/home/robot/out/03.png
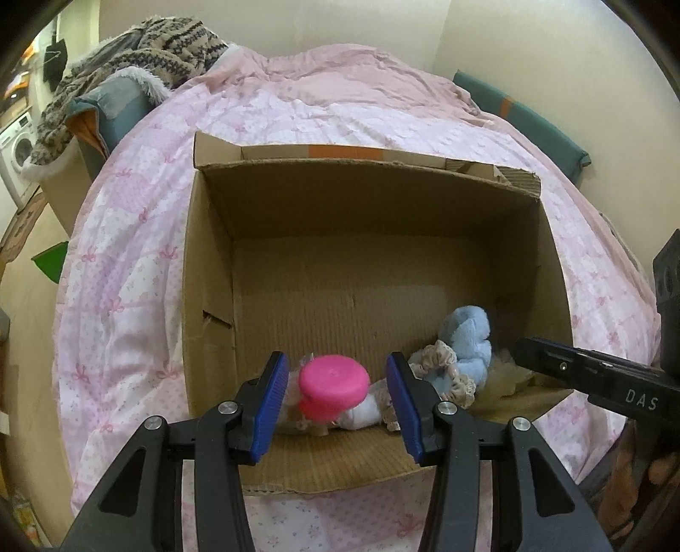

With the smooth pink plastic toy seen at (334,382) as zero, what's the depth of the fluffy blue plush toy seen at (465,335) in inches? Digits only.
1.0
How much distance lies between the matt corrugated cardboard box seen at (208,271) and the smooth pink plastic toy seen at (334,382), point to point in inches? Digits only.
4.1
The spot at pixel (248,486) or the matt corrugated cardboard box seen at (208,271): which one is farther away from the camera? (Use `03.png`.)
matt corrugated cardboard box seen at (208,271)
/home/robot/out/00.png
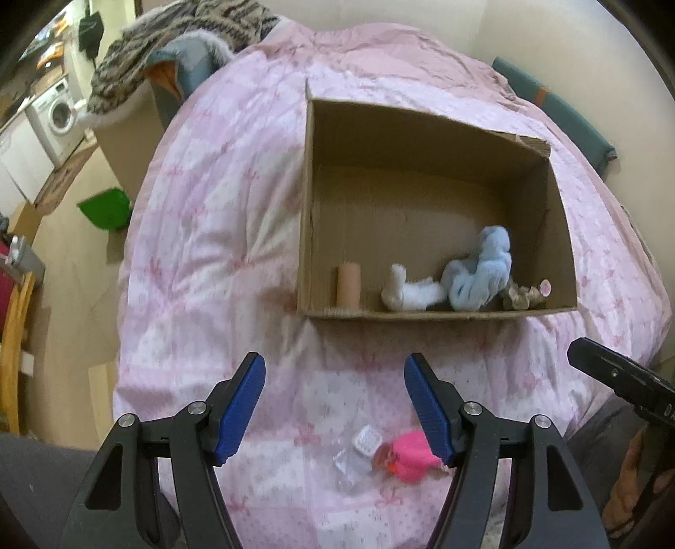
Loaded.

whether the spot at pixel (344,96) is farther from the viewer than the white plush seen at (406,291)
yes
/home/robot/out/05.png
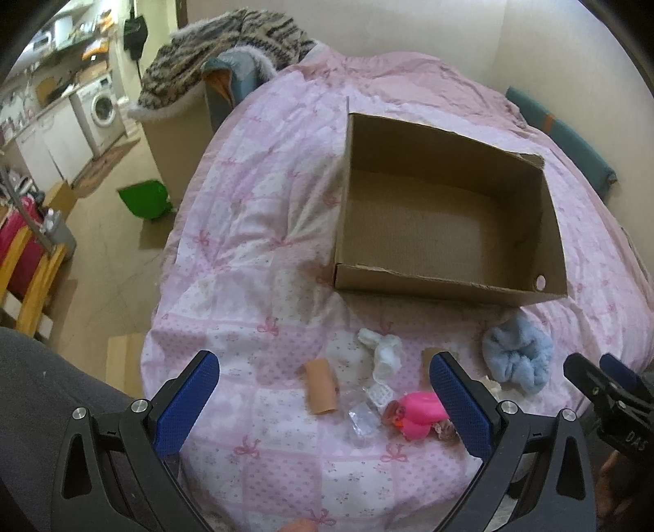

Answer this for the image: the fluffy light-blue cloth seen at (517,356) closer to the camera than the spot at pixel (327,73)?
yes
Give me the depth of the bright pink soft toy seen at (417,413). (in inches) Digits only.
7.1
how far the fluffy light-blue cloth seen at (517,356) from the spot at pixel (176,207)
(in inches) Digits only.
48.3
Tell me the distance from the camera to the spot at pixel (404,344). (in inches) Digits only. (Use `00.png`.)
9.6
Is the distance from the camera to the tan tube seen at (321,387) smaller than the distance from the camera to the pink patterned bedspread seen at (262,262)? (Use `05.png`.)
yes
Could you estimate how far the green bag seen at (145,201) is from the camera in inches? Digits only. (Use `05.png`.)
34.6
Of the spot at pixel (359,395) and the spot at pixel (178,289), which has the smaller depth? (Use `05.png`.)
spot at pixel (359,395)
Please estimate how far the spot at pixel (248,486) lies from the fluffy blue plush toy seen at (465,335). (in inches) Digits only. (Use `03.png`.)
6.9
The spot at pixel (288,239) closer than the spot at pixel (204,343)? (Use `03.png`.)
no
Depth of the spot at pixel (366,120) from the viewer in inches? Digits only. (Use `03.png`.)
22.7
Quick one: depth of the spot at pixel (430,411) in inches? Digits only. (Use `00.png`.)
3.2
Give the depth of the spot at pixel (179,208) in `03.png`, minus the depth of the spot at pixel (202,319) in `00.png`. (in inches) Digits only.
2.3
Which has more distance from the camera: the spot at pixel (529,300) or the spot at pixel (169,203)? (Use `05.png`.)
spot at pixel (169,203)
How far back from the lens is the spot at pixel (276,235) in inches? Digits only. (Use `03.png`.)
9.1
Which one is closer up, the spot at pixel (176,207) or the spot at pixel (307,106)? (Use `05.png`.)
spot at pixel (307,106)
